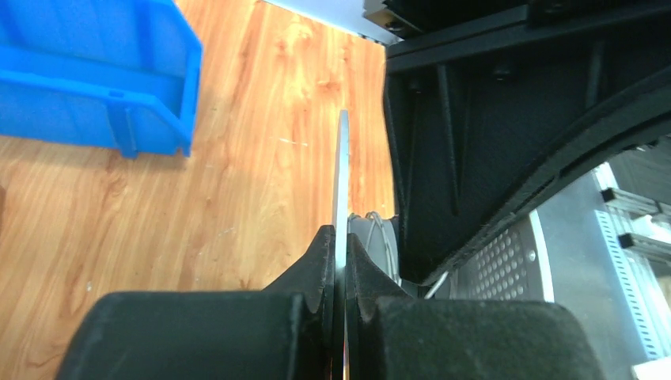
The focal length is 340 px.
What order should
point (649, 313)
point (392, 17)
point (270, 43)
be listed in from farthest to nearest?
point (649, 313) > point (270, 43) > point (392, 17)

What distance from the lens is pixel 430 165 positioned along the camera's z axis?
4.76 inches

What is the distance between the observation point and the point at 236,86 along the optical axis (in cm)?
50.8

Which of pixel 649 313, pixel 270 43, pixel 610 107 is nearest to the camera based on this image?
pixel 610 107

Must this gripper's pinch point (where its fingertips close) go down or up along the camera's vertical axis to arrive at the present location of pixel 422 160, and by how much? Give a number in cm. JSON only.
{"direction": "up", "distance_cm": 3.0}

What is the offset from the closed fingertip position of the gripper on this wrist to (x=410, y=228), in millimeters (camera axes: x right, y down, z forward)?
(26, -5, -21)

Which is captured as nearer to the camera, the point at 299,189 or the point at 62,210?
the point at 62,210

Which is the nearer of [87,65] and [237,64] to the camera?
[87,65]

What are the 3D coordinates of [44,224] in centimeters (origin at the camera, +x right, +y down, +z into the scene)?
(-29.9, 3.1, 34.0)

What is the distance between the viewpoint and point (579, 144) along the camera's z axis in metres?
0.083

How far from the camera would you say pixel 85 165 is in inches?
14.90

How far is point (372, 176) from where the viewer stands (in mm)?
535

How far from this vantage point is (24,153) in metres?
0.360

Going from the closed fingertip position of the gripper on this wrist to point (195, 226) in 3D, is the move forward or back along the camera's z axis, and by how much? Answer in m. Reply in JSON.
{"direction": "forward", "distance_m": 0.248}

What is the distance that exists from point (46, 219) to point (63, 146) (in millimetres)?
88

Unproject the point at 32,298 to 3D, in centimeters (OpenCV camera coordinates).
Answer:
(-28.6, 9.7, 31.2)

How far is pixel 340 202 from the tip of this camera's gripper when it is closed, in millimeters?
32

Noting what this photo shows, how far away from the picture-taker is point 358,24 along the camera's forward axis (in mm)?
713

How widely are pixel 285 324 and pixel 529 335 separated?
0.023 m

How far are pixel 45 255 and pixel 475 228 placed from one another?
0.402 m

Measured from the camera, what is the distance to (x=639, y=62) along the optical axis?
7.7 cm

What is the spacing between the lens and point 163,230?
382 millimetres

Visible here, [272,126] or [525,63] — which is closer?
[525,63]

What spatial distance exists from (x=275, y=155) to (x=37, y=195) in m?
0.265

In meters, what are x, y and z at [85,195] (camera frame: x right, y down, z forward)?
(-0.277, 0.002, 0.366)

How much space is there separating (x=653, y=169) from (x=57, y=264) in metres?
1.273

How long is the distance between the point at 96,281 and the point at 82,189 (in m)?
0.104
